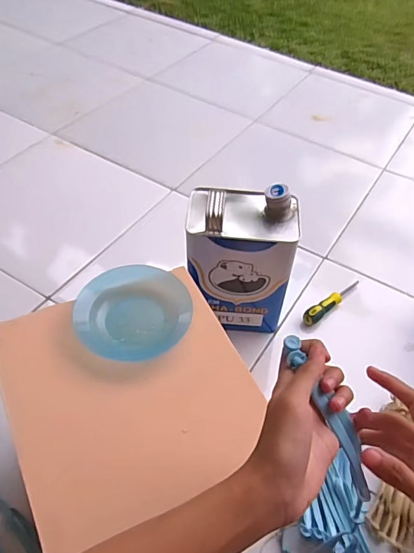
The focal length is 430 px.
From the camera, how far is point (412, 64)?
6.578 feet

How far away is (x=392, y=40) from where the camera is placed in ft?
6.795

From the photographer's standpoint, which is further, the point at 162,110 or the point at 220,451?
the point at 162,110

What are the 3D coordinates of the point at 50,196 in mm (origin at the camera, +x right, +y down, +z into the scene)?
(-415, -210, 1182)

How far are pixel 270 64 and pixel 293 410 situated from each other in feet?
4.713

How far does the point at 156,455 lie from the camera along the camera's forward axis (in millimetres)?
414

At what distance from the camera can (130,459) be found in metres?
0.412

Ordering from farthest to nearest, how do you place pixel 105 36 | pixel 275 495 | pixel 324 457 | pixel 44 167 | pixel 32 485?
pixel 105 36, pixel 44 167, pixel 32 485, pixel 324 457, pixel 275 495

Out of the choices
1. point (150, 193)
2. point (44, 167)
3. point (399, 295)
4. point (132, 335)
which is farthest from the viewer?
point (150, 193)

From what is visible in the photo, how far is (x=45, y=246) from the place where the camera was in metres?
1.221

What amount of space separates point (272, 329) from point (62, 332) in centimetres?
41.6

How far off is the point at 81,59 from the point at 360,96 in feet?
2.908

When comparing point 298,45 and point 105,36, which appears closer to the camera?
point 105,36

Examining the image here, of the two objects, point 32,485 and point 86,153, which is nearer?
point 32,485

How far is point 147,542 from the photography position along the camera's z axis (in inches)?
9.28

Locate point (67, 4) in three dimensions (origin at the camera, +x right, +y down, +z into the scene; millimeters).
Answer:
(-522, -1017, 1695)

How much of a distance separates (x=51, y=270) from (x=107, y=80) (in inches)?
22.55

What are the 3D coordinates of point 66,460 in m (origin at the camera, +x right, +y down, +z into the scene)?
(-0.131, 0.172, 0.403)

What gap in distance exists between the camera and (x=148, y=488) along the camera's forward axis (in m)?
0.396

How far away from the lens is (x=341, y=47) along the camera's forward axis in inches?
80.31

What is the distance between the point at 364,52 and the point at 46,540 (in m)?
2.241

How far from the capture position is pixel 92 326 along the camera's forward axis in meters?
0.487

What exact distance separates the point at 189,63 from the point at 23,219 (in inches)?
29.85
